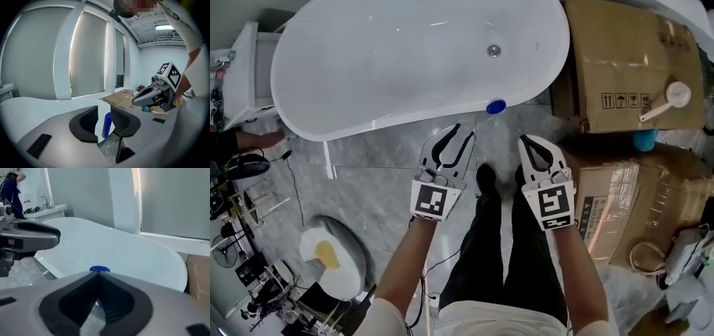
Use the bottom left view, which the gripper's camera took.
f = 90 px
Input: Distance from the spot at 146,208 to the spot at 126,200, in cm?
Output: They're about 22.9 centimeters apart.
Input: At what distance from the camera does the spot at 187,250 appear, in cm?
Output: Approximately 62.9 centimeters.
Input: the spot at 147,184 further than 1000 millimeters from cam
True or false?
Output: False
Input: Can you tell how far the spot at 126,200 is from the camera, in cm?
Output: Roughly 66.8 centimeters from the viewpoint.
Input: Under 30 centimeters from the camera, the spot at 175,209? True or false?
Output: False
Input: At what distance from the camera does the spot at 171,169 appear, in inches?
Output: That's 17.7 inches.
